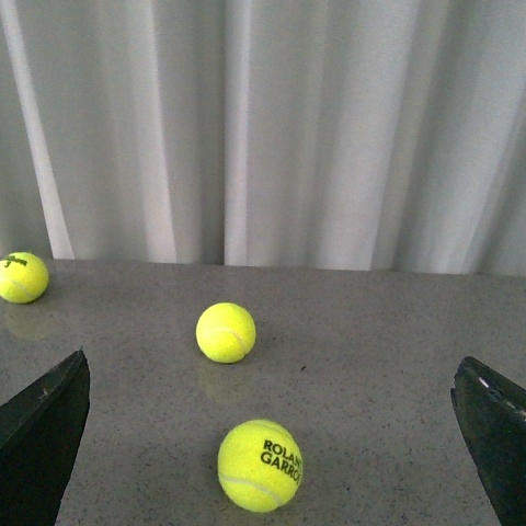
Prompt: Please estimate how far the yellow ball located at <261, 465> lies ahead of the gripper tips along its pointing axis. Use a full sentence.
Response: Along where the gripper points, the separation between its tips and the yellow ball located at <261, 465> is 4.9 in.

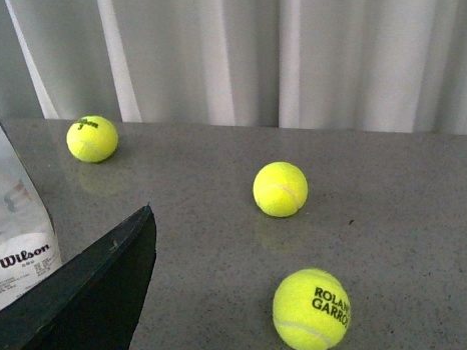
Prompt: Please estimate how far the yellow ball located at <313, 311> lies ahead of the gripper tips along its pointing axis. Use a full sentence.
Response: Along where the gripper points, the separation between its tips and the yellow ball located at <313, 311> is 4.9 in.

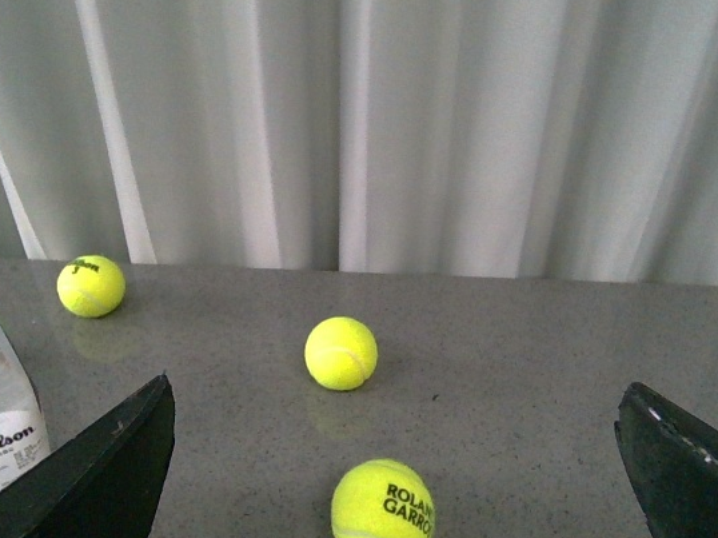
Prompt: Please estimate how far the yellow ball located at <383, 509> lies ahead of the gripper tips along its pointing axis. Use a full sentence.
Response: Along where the gripper points, the separation between its tips and the yellow ball located at <383, 509> is 5.0 in.

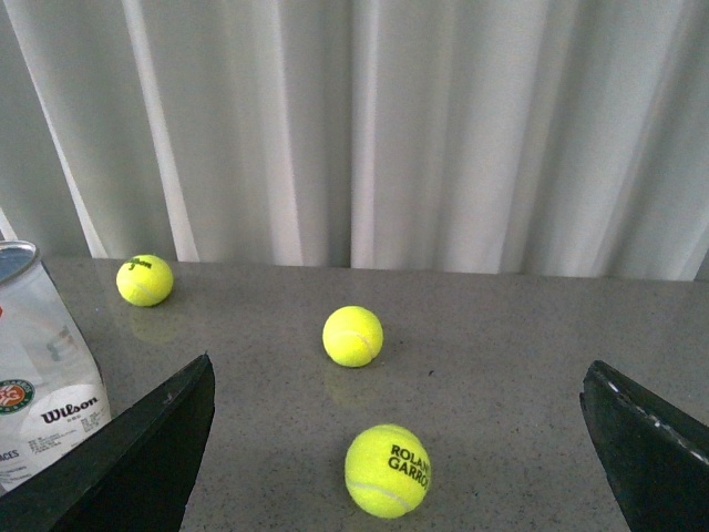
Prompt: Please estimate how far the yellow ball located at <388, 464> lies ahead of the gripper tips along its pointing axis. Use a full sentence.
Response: Along where the gripper points, the separation between its tips and the yellow ball located at <388, 464> is 5.0 in.

